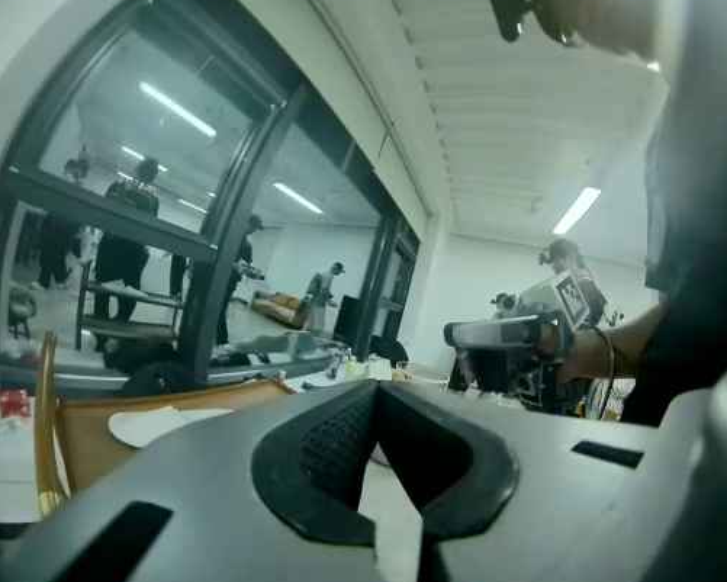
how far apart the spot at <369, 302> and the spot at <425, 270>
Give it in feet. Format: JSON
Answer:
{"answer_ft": 4.0}
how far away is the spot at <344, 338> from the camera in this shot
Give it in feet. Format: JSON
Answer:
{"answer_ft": 7.7}
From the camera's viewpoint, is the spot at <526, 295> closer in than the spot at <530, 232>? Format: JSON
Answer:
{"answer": true}
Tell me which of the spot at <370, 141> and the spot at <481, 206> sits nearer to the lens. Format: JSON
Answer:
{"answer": "spot at <370, 141>"}
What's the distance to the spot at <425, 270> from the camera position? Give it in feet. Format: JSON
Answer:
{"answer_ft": 10.3}
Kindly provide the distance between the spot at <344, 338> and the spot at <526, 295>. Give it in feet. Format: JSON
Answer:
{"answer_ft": 7.2}
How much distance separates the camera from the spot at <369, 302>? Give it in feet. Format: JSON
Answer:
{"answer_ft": 7.8}
